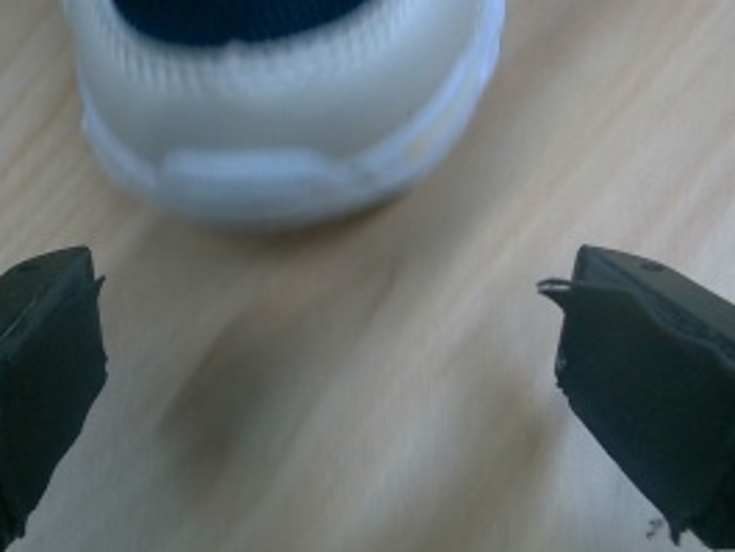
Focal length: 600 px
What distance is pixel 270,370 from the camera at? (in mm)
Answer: It's about 117 mm away.
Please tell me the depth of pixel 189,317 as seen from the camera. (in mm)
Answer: It's 119 mm away.
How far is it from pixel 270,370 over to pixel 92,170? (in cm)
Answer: Close to 6.2 cm.
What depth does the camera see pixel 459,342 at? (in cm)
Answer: 12.1 cm from the camera.
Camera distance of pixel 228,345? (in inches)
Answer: Around 4.6 in.
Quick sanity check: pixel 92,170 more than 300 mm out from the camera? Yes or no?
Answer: no
